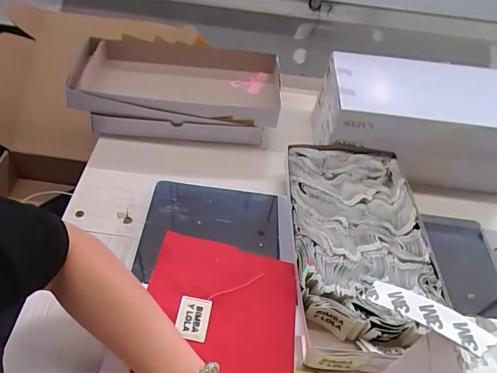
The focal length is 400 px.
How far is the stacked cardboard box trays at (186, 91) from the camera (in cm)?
68.3
